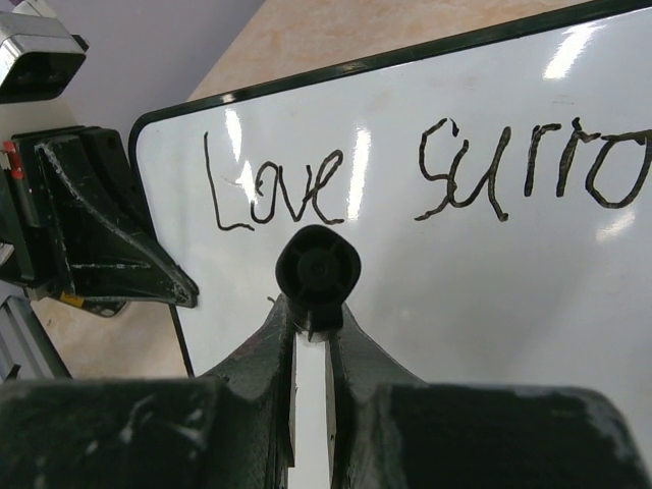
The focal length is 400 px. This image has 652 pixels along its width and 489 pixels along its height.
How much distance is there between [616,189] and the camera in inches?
5.54

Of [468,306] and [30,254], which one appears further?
[30,254]

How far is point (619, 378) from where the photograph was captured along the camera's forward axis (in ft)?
0.54

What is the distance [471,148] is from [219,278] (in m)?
0.16

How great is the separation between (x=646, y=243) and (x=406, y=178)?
0.09 m

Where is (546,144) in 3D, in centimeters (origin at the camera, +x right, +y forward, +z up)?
(8.2, 14.6, 3.8)

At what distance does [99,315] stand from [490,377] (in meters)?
0.46

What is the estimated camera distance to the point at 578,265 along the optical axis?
0.15m

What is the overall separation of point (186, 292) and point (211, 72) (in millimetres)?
527

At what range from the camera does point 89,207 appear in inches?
9.18

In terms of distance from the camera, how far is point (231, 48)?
663 millimetres

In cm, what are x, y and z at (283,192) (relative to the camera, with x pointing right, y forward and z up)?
(-2.1, 20.3, 2.8)

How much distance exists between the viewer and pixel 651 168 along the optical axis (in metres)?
0.14

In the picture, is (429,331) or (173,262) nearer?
(429,331)

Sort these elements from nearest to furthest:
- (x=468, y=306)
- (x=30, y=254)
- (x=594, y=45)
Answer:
(x=594, y=45)
(x=468, y=306)
(x=30, y=254)

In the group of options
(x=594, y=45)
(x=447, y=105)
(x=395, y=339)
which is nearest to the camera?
(x=594, y=45)

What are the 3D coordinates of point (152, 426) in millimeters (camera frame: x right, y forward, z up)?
(-14, 31, -14)

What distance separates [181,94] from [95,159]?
51.4cm

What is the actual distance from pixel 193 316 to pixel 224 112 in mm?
131

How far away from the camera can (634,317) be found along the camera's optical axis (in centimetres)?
15.2

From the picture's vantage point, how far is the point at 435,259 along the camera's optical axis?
0.18m

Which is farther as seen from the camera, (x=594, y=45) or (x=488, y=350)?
(x=488, y=350)

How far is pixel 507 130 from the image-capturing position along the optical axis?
151 millimetres
